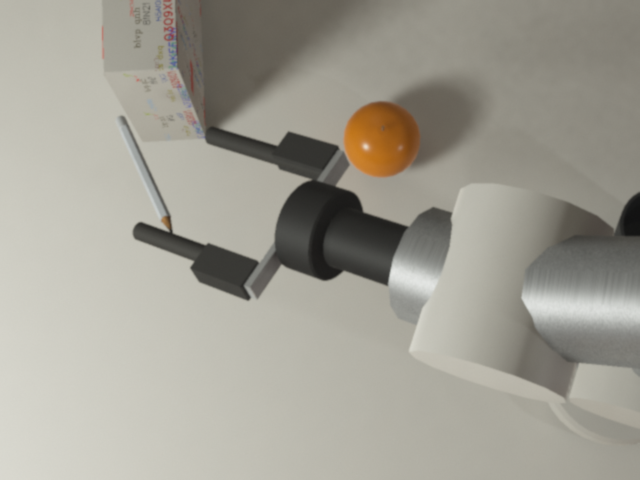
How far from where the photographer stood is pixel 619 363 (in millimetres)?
794

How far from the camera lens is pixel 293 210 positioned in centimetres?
92.1

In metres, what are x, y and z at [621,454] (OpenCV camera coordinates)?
(0.272, 0.194, 1.194)

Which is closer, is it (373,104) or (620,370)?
(620,370)

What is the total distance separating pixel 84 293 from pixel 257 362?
17.4 centimetres

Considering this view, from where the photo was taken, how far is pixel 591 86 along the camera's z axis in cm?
126.1

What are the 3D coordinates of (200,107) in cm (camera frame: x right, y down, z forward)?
(-11.0, -12.2, 122.2)

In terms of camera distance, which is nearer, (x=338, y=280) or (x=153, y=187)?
(x=153, y=187)

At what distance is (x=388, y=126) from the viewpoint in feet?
3.904

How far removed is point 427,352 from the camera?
828mm

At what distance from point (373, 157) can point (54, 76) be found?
32.5cm

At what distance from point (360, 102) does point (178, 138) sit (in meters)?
0.176

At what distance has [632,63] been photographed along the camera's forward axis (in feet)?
4.147

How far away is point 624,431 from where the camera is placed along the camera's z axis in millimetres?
1163

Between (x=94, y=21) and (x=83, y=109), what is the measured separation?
8.9 cm

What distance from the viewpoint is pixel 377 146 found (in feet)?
3.900

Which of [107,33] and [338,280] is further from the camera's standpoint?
[338,280]

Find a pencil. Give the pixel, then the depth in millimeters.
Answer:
(144, 172), 1031 millimeters
